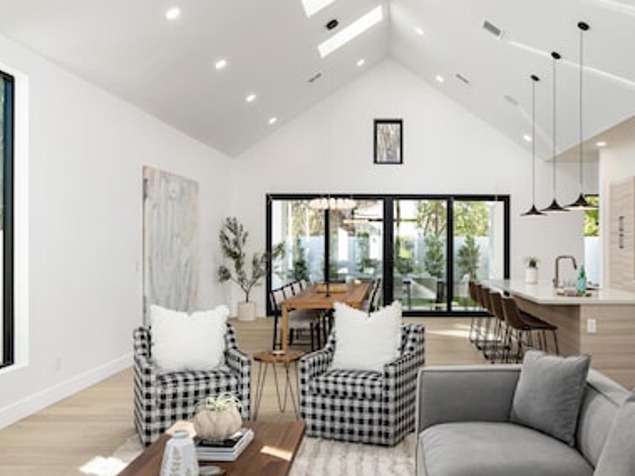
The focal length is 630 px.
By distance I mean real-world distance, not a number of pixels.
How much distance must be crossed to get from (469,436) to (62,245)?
4122 millimetres

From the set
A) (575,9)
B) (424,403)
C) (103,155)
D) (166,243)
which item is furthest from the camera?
(166,243)

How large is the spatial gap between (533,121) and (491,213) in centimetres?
238

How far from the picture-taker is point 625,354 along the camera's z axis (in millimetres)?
5301

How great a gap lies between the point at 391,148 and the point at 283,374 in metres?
5.78

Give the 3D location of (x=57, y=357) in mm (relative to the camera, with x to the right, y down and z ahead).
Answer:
(-2164, 1010, 5623)

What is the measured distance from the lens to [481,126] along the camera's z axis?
10.9 metres

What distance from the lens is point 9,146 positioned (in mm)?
5147

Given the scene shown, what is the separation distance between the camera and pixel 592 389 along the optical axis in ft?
9.05

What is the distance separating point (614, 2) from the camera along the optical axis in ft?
15.9

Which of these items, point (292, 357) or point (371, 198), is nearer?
point (292, 357)

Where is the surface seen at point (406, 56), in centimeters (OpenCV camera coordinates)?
(148, -300, 1034)

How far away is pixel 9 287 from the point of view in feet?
16.9

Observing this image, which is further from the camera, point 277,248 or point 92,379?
point 277,248

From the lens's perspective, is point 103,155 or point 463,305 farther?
point 463,305

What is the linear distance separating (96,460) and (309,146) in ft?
25.9

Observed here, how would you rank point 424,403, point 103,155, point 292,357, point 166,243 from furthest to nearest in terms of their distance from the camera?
1. point 166,243
2. point 103,155
3. point 292,357
4. point 424,403

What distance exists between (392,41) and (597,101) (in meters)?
4.09

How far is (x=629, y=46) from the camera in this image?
5.31 m

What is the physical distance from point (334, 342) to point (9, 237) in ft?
8.72

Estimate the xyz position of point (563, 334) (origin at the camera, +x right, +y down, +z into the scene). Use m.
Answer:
(2.46, 0.96, 6.07)

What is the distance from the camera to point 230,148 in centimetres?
1073

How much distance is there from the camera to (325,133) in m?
11.2
